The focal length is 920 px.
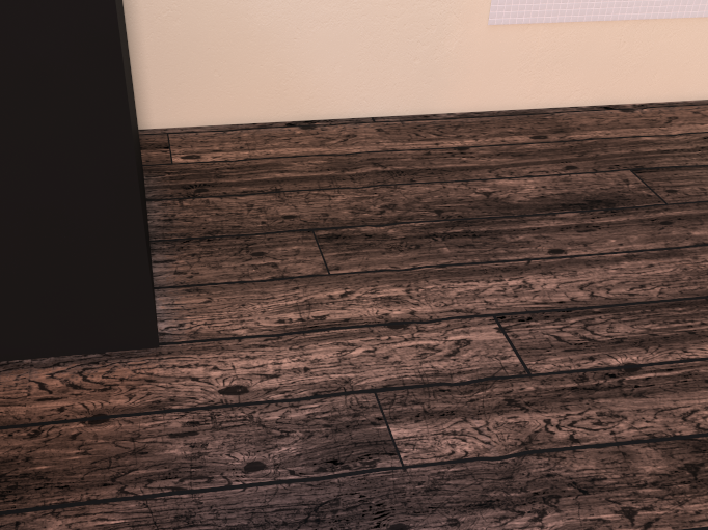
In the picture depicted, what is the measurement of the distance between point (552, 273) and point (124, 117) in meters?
1.03

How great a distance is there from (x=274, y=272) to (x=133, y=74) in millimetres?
893

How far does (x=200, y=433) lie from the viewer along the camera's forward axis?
156cm

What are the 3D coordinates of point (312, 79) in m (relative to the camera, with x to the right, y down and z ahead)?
(-0.12, -0.53, 2.70)

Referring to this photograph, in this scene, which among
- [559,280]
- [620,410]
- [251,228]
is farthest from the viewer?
[251,228]

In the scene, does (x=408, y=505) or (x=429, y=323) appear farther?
(x=429, y=323)

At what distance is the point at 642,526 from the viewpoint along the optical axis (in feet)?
4.66

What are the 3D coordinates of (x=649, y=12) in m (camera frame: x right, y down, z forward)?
(0.86, -0.73, 2.81)

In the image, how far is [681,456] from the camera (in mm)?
1559

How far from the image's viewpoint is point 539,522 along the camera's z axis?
1.42 m

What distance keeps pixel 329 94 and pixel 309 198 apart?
527 mm

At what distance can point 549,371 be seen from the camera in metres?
1.75

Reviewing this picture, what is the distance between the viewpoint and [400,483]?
4.84 ft

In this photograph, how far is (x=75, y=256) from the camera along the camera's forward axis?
1.60 meters

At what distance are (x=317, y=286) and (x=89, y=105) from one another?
687 millimetres

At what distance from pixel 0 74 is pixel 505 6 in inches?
66.2

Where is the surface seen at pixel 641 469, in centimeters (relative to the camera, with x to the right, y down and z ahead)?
(48, 34, 153)

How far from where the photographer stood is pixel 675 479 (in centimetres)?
151

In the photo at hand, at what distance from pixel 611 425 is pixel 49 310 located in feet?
3.38

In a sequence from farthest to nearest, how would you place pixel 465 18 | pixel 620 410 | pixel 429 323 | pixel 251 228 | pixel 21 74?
pixel 465 18 → pixel 251 228 → pixel 429 323 → pixel 620 410 → pixel 21 74

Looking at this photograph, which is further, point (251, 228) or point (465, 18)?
point (465, 18)

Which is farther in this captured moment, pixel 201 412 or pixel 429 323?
pixel 429 323

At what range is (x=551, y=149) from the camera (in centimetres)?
264
